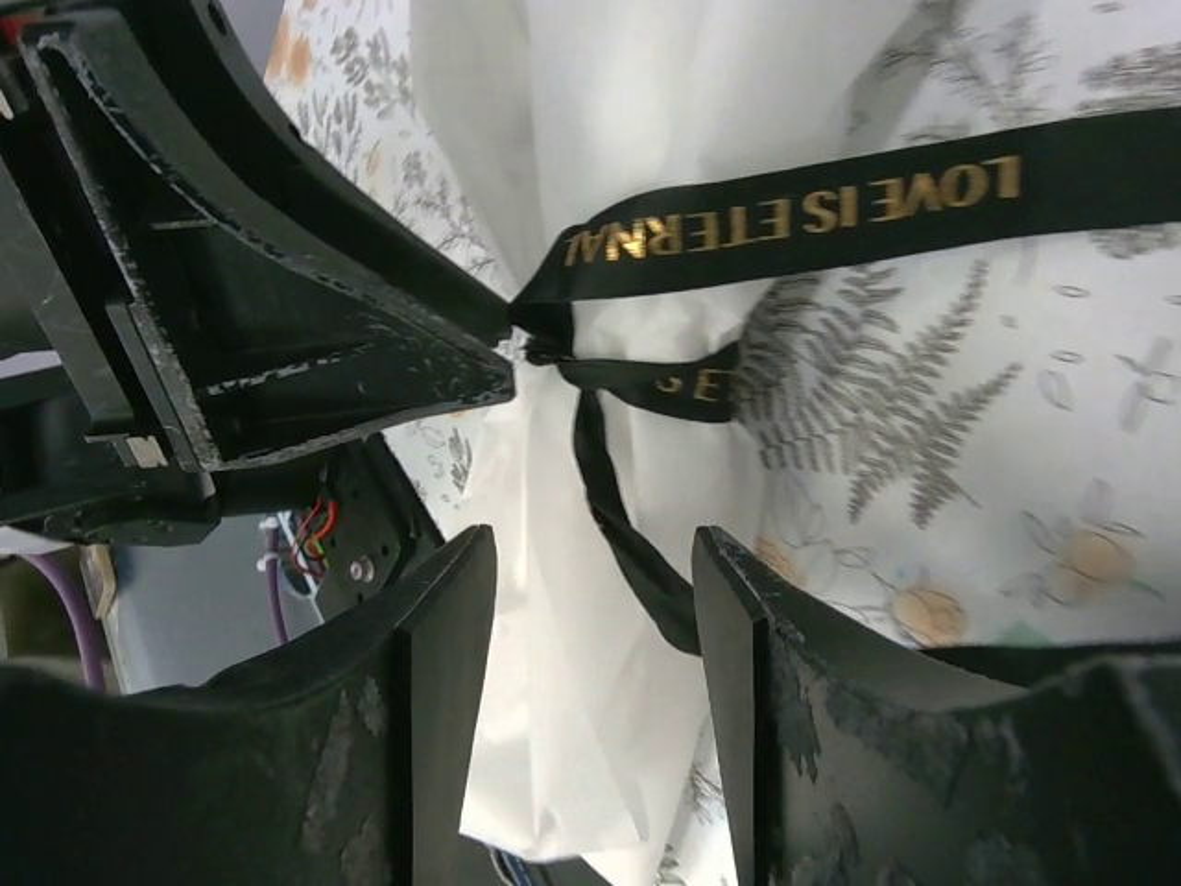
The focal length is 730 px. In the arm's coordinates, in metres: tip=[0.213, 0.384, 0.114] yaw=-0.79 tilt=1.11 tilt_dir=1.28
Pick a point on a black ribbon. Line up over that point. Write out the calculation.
Black ribbon: pixel (1093, 174)
Where the gripper would land: (817, 520)
Error right in the picture ≈ 0.075 m
Error up in the picture ≈ 0.082 m
Picture right, in the arm's axes = (cos(yaw), sin(yaw)) = (cos(-0.79), sin(-0.79)) = (0.704, -0.710)
Picture up, in the arm's axes = (-sin(yaw), cos(yaw)) = (0.710, 0.704)
Move = error right × picture right + error up × picture up = 0.075 × (0.704, -0.710) + 0.082 × (0.710, 0.704) = (0.111, 0.004) m
Target = tip + move = (0.213, 0.384) + (0.111, 0.004) = (0.324, 0.388) m
Length of the move = √(0.111² + 0.004²) = 0.111 m
Lined up already (within 0.02 m)? 0.111 ≥ 0.02, so no
